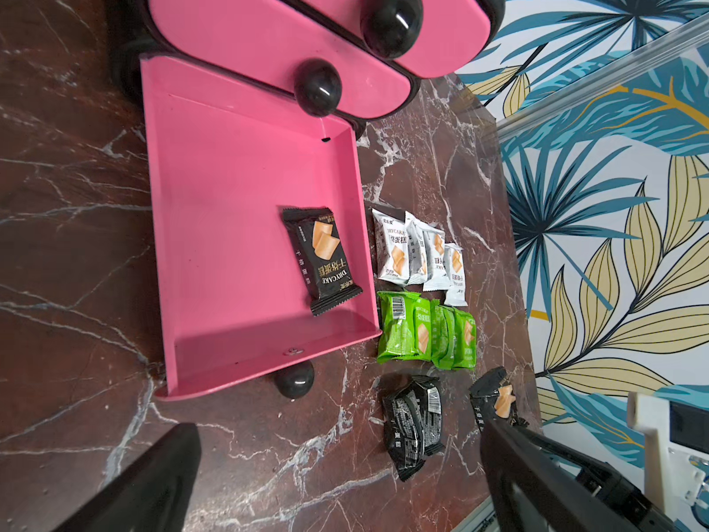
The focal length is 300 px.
<question>Find the distance between the spot at (550, 194) and the camera. Measure in inches.</question>
<answer>28.3 in</answer>
<question>Looking at this photo, would you say the spot at (523, 136) is nearer to the camera than the spot at (173, 491)? Reply YES or NO.</question>
<answer>NO</answer>
<question>Quick one: depth of the spot at (648, 260)? Measure in inches.</question>
<answer>23.2 in</answer>
